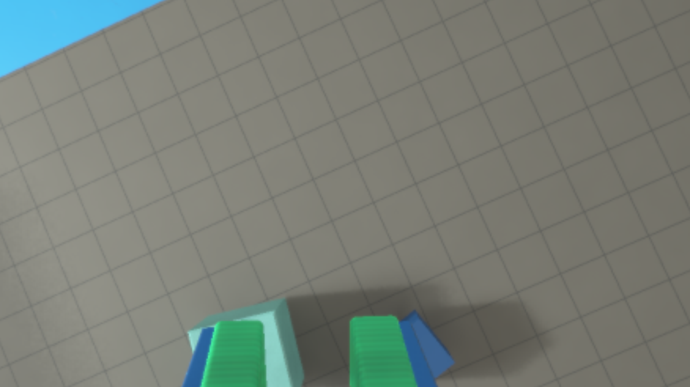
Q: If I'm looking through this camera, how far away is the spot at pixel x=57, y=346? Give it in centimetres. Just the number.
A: 44
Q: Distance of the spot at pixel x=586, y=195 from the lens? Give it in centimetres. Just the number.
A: 43
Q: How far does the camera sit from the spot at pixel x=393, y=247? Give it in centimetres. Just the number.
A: 44
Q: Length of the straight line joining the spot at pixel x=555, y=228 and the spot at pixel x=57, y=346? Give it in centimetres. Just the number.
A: 34
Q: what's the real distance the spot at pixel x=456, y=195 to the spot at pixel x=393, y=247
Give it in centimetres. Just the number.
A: 5
